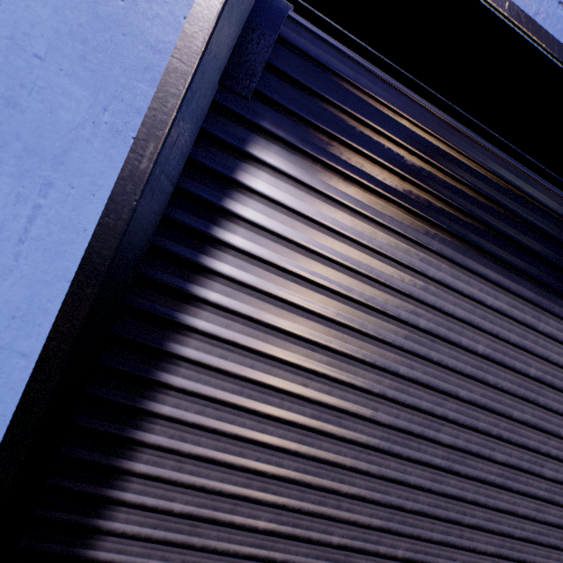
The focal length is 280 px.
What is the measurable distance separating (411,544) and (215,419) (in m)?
1.36

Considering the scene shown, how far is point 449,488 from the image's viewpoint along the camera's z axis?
162cm

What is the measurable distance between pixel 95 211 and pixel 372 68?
4.80 feet

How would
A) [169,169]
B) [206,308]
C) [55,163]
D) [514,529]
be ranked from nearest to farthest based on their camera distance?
[55,163], [169,169], [206,308], [514,529]

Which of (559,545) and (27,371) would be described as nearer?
(27,371)

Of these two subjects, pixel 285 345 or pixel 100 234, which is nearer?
pixel 100 234

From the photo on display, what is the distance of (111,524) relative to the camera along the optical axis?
1231mm

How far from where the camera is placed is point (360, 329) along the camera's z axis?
4.71ft

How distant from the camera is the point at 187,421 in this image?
50.3 inches

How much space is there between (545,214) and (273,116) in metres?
1.67

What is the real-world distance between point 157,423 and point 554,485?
2452 millimetres

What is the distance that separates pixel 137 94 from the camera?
857 mm

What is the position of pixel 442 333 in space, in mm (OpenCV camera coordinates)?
(881, 287, 1545)

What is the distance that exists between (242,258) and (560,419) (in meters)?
2.23

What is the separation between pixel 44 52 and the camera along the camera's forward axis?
0.80m

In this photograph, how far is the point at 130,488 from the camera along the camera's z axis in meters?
1.24

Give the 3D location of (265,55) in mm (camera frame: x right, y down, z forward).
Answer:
(-71, -986, 1230)

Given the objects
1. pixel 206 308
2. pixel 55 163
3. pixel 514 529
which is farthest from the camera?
pixel 514 529

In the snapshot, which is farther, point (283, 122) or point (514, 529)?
point (514, 529)

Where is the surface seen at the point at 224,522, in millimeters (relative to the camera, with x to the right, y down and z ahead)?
(-270, 1147, 1342)

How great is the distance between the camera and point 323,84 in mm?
1318

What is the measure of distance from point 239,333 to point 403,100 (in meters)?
1.42

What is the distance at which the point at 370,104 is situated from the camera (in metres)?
1.38
